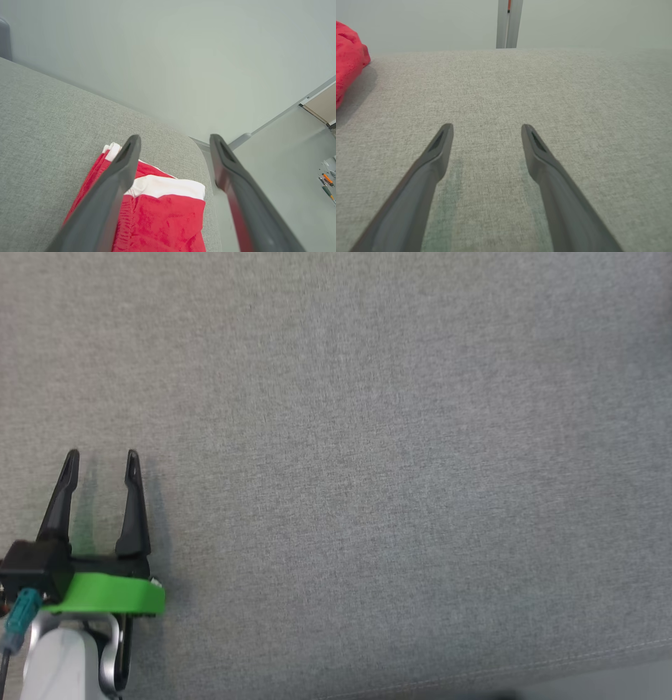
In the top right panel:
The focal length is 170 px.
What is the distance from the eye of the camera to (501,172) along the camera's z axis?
0.380 feet

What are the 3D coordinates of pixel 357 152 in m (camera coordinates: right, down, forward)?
(-0.108, 0.020, 0.113)

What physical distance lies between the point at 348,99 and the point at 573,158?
0.708 ft

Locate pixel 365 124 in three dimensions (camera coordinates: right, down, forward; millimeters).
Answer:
(-119, -1, 132)

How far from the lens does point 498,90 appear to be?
0.183 meters

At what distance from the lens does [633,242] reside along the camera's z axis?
9.8 centimetres

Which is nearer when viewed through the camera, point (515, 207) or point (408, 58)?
point (515, 207)

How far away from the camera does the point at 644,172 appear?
0.423 ft

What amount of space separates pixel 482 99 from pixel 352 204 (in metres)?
0.128

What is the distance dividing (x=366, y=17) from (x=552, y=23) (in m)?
0.586

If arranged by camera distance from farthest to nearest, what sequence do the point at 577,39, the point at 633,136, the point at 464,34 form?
the point at 577,39 > the point at 464,34 > the point at 633,136

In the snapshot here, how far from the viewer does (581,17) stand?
0.604 m

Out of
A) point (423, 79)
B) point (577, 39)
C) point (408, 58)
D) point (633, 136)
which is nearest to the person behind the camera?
point (633, 136)

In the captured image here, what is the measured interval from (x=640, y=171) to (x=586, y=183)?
0.143ft

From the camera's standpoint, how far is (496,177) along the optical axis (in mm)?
114

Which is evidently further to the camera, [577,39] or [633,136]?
[577,39]

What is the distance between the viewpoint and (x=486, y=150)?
0.127 meters

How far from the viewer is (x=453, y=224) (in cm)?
9.2

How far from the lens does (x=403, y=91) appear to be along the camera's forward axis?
17.0 centimetres

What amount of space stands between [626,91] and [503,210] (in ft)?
0.630

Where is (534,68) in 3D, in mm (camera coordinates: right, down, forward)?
(40, -78, 234)

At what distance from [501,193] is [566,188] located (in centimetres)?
5.0

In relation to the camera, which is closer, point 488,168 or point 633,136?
point 488,168
